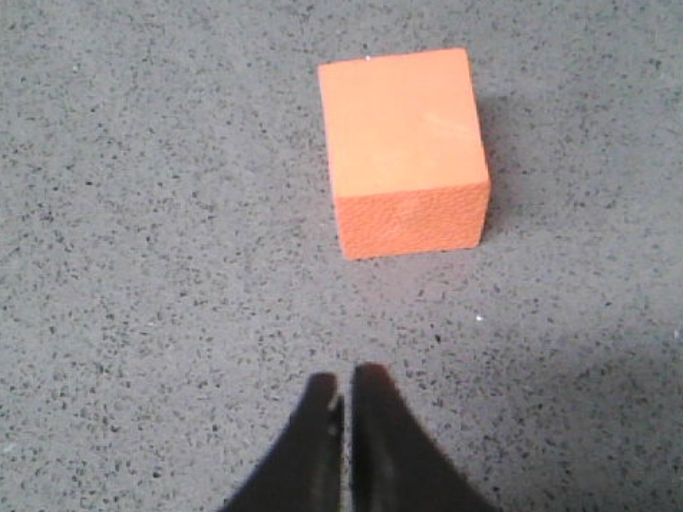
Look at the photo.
Q: How far away does point (464, 9) sit from the point where this was shot?
A: about 36.4 centimetres
Q: How much distance separates the camera from point (617, 76)?
A: about 33.9 centimetres
Q: How far away from the viewer does point (510, 389) sit?
A: about 28.3 centimetres
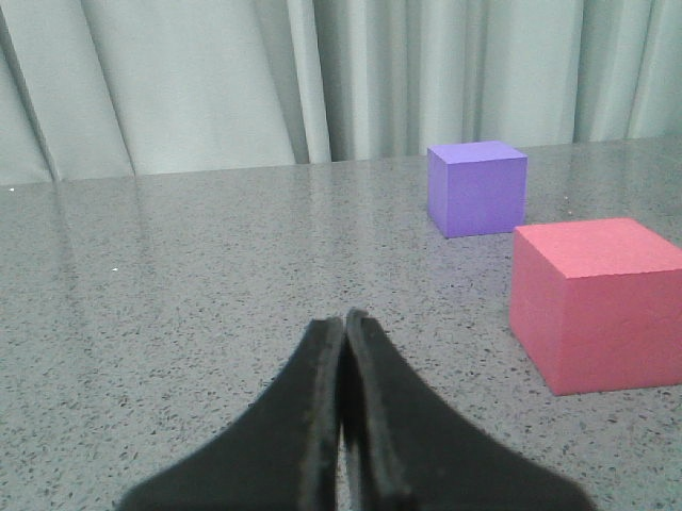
Q: How far away does point (194, 23) sit from the point where this was shot?
A: about 59.0 centimetres
Q: How much distance separates the camera from point (409, 108)?
A: about 66.6 centimetres
Q: How far away from the viewer does point (272, 166) sit?
A: about 64.4 centimetres
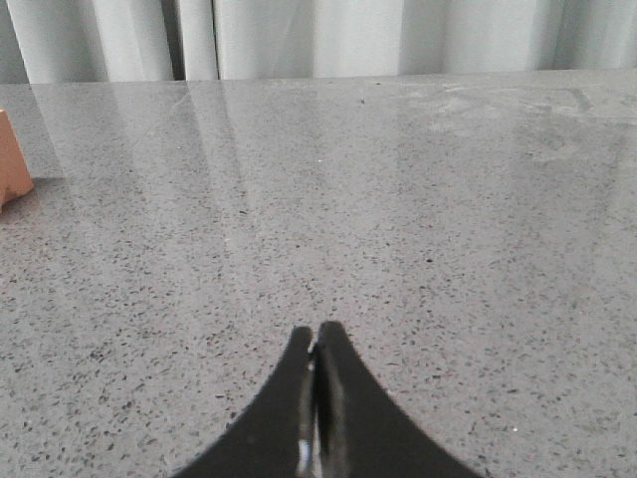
Q: How far away does point (509, 27) sit from the point where this was shot?
A: about 59.6 centimetres
Q: How much distance separates the camera from point (84, 260)?
A: about 28.0 centimetres
Q: How far away from the viewer does point (338, 150) sit?
A: about 41.1 centimetres
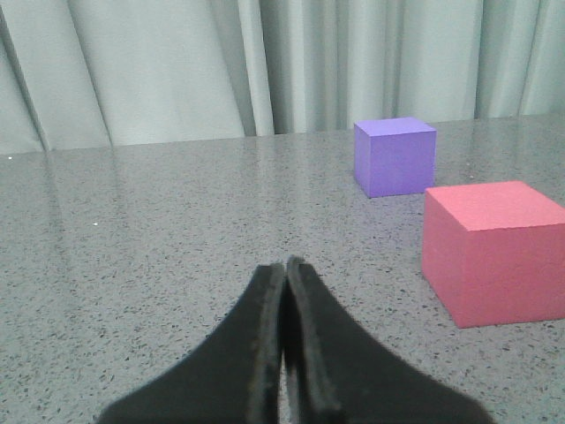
Q: How far away does point (302, 105) sit from the point where this was shot?
A: about 65.3 centimetres
Q: How much distance separates the camera from point (355, 388)?
A: about 6.3 centimetres
Q: How far away from the viewer does point (348, 85) sit?
A: about 65.7 centimetres
